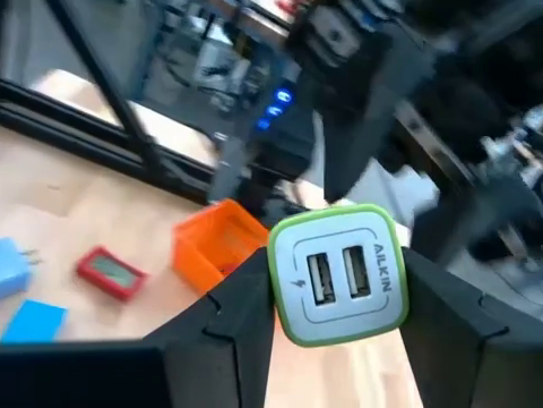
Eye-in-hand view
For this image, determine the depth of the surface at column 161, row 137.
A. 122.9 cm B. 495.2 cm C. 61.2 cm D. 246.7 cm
C
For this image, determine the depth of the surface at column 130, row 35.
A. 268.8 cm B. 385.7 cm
A
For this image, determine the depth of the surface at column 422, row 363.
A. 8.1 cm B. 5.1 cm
A
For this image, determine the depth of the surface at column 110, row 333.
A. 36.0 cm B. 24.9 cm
A
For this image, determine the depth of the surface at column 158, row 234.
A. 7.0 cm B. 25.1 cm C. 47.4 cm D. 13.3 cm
C
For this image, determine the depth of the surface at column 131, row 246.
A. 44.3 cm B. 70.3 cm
A
